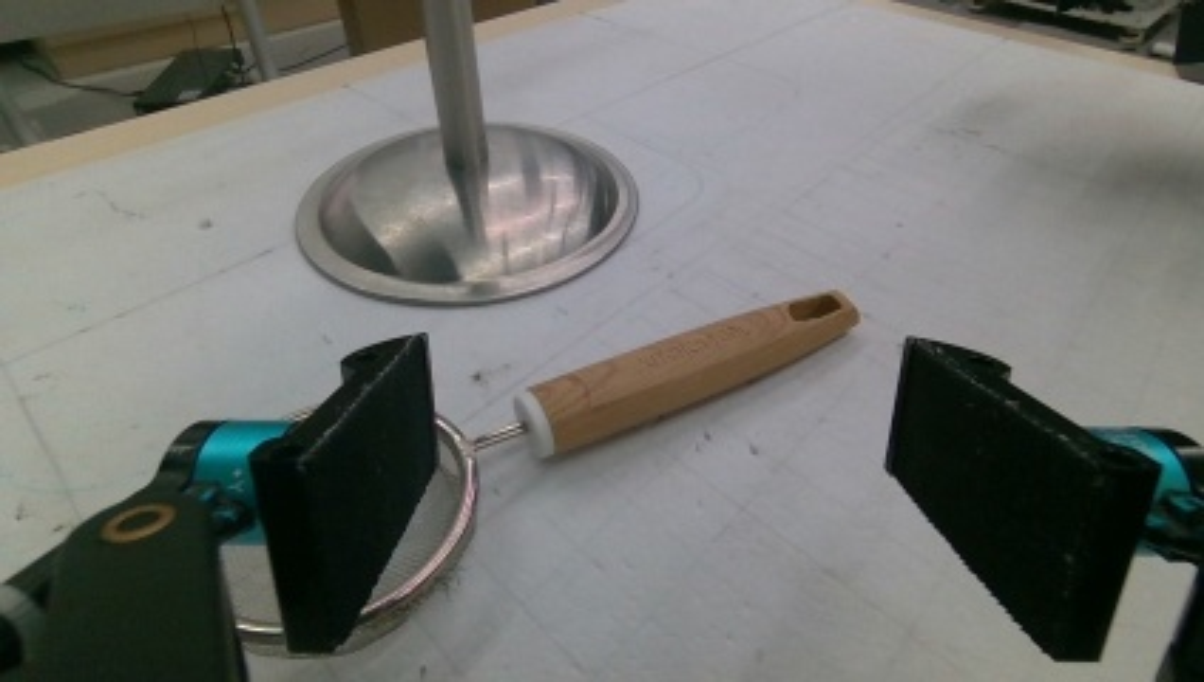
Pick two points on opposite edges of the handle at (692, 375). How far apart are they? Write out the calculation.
Real span: about 2.1 cm
Edge pixels: (678, 336), (701, 400)
Span in the image = sqrt((701 - 678)^2 + (400 - 336)^2) = 68 px
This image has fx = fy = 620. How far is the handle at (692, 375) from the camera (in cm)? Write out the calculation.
Depth = focal length * real span / span in the image = 620 * 2.1 / 68 = 19.1 cm
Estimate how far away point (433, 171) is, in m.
0.280
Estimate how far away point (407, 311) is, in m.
0.223
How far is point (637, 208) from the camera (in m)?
0.278
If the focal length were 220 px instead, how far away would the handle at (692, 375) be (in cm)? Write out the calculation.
Depth = focal length * real span / span in the image = 220 * 2.1 / 68 = 6.8 cm
